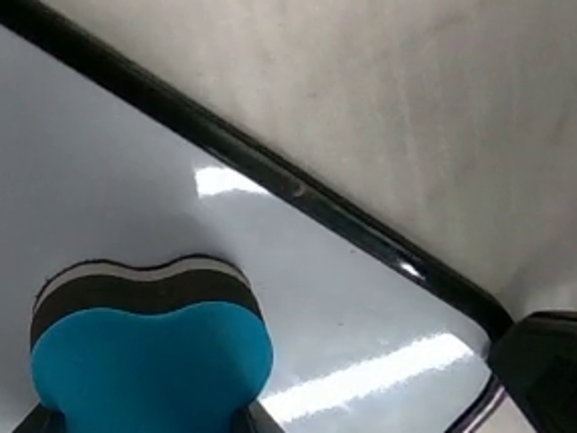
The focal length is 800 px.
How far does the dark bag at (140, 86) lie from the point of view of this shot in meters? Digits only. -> Not in this picture
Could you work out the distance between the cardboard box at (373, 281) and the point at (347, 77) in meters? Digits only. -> Cardboard box not found
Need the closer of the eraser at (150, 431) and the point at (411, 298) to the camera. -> eraser at (150, 431)
